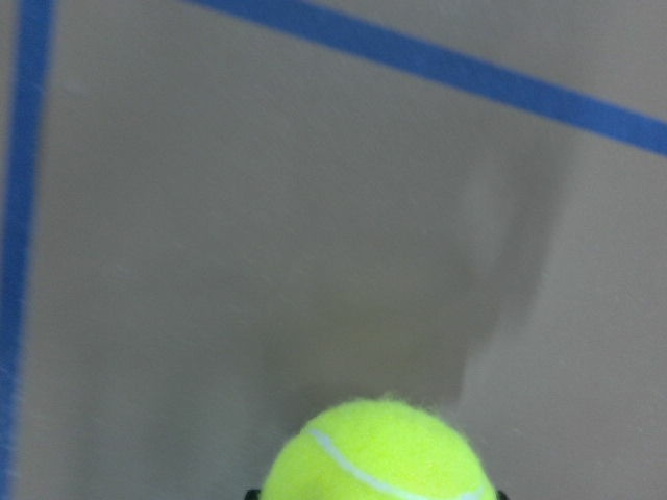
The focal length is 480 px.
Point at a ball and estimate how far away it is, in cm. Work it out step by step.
Location: (367, 448)
Opposite edges: (282, 449), (471, 449)
Size in pixels = 471 − 282 = 189 px
Physical size ≈ 5.6 cm
Depth = focal length × physical size ÷ size in pixels = 480 × 5.6 ÷ 189 = 14.2 cm
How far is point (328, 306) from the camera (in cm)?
16.7
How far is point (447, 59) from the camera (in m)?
0.15
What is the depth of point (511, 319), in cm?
17.4
